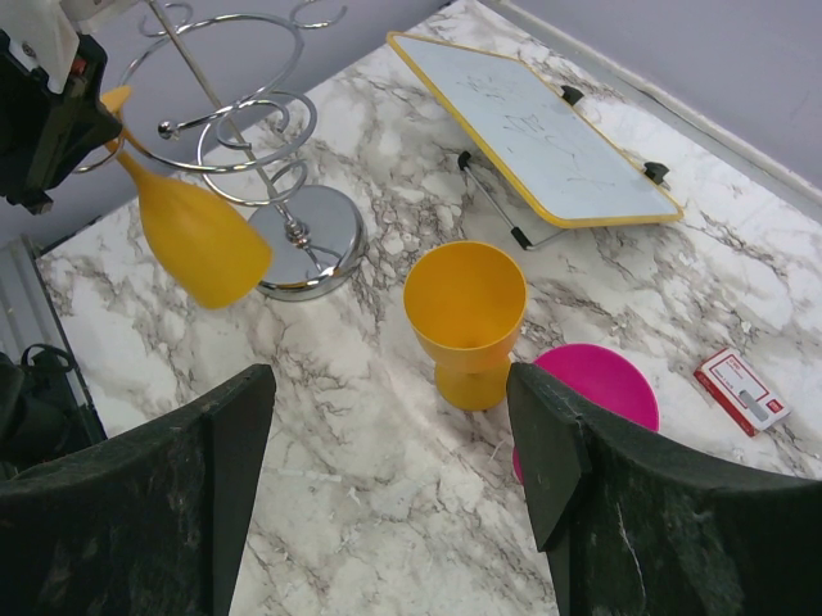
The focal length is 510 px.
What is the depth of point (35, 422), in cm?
47.1
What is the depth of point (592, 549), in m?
0.084
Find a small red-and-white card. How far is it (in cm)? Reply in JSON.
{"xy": [743, 389], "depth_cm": 43.0}
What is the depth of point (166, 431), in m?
0.093
